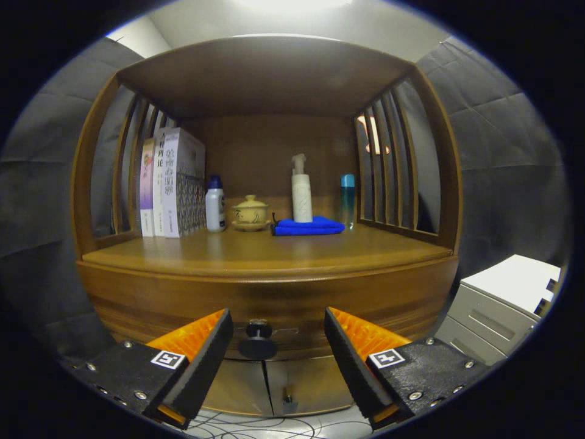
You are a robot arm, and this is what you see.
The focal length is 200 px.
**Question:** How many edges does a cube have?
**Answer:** A cube has twelve edges.

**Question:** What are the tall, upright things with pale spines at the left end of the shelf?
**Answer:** They are books standing upright.

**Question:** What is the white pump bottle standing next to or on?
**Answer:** It is by the folded blue cloth on the wooden shelf.

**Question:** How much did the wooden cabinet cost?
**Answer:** I can't tell the cabinet's price from what I see.

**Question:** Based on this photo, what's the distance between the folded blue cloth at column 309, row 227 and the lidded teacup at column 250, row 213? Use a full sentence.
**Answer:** distance from the folded blue cloth at column 309, row 227 to the lidded teacup at column 250, row 213 is roughly 12.6 cm

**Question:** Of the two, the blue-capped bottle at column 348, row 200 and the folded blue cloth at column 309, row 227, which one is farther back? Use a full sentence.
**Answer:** Of the blue-capped bottle at column 348, row 200 and the folded blue cloth at column 309, row 227, the one farther from the camera is the blue-capped bottle.

